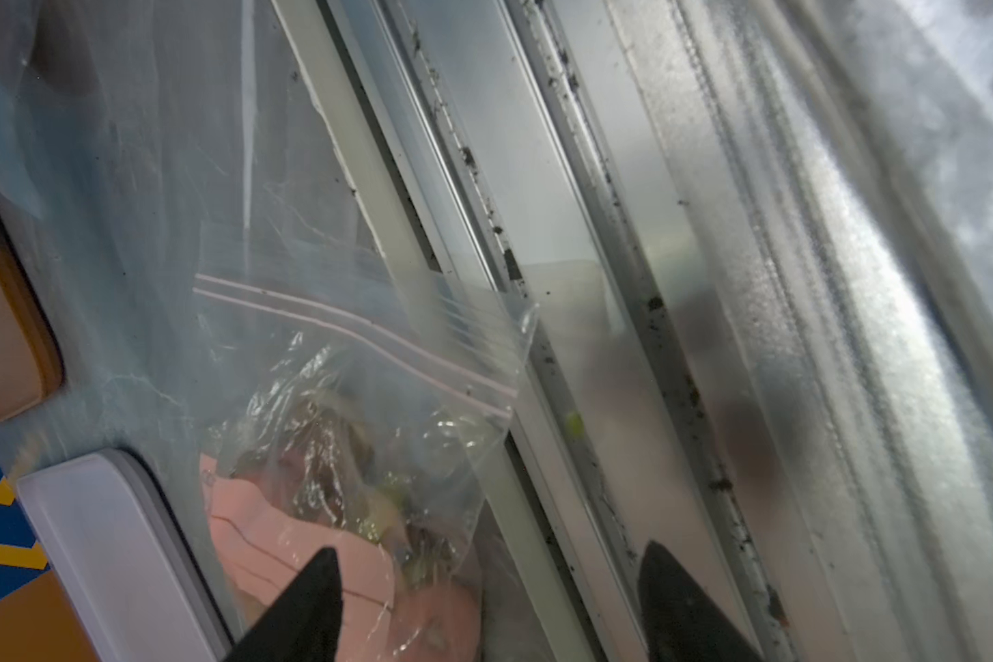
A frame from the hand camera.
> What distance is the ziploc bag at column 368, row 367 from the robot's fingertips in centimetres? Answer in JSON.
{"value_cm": 7.7}
